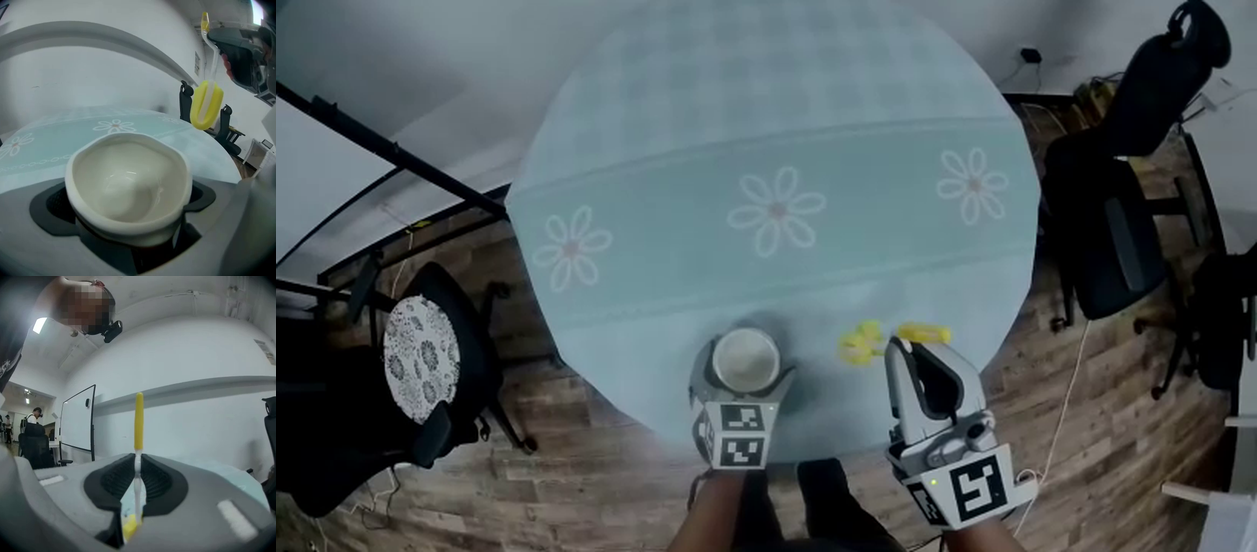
The camera sees the surface at (x=139, y=103) at a depth of 103.7 cm.
Of the surface at (x=95, y=100) and the surface at (x=76, y=110), the one in front from the camera's view is the surface at (x=76, y=110).
Between the surface at (x=104, y=83) and the surface at (x=66, y=101), the one that lies farther from the camera is the surface at (x=104, y=83).
Comparing how far the surface at (x=118, y=76) and the surface at (x=146, y=80) are from the camera, the nearer is the surface at (x=118, y=76).
Measured point to point, the surface at (x=146, y=80) and the surface at (x=118, y=76) are 41.1 cm apart.
